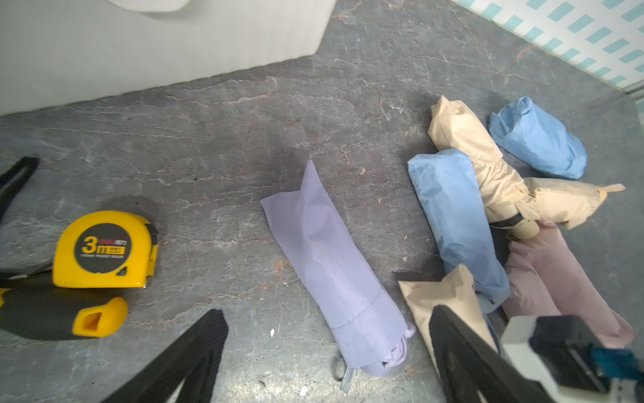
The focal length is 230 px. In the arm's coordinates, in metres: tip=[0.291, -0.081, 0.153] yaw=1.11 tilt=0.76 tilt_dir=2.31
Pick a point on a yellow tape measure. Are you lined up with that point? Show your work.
Yellow tape measure: at (104, 250)
Going straight down, the gripper lands at: (279, 283)
Gap right in the image ≈ -0.132 m
Gap up in the image ≈ 0.030 m
Image right, in the arm's axes = (cos(yaw), sin(yaw)) = (cos(1.11), sin(1.11)) = (0.445, 0.896)
Image up, in the arm's axes = (-sin(yaw), cos(yaw)) = (-0.896, 0.445)
Move = gap right × image right + gap up × image up = -0.132 × (0.445, 0.896) + 0.030 × (-0.896, 0.445) = (-0.086, -0.105) m
New position = tip + move = (0.291, -0.081) + (-0.086, -0.105) = (0.205, -0.186) m
Distance to move = √((-0.086)² + (-0.105)²) = 0.136 m
Lined up (within 0.02 m)? 0.136 ≥ 0.02, so no
